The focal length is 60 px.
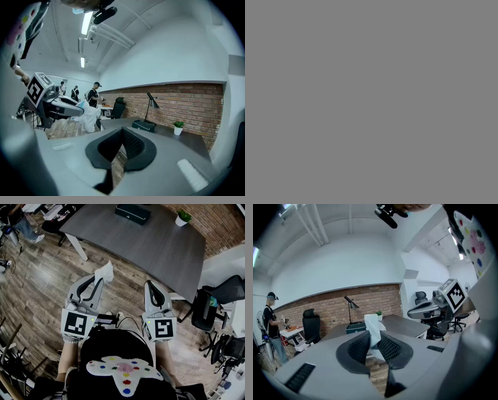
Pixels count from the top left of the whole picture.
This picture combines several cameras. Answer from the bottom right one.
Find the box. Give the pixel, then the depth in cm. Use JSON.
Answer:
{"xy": [355, 327], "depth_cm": 64.5}

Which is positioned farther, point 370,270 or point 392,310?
point 392,310

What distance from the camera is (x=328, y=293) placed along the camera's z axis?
100.0 centimetres

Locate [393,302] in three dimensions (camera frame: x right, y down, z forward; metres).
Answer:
(0.427, 0.006, 1.281)

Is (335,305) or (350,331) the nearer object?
(350,331)

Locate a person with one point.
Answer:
(271, 318)

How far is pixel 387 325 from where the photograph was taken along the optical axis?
74.4 centimetres

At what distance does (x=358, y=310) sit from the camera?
111.7 centimetres

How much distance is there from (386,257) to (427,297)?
1.726m

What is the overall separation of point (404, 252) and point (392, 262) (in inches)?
15.02

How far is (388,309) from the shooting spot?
124.6 cm

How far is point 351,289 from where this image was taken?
3.613 feet

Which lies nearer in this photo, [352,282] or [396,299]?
[352,282]

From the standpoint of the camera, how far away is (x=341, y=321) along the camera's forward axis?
3.397ft

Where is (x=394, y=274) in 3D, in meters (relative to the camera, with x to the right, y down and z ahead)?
(0.426, -0.599, 1.159)

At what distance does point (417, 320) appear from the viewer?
118.0 cm

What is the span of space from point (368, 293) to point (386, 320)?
25.20 inches

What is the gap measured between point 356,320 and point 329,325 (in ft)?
1.984

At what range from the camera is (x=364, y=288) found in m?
1.156
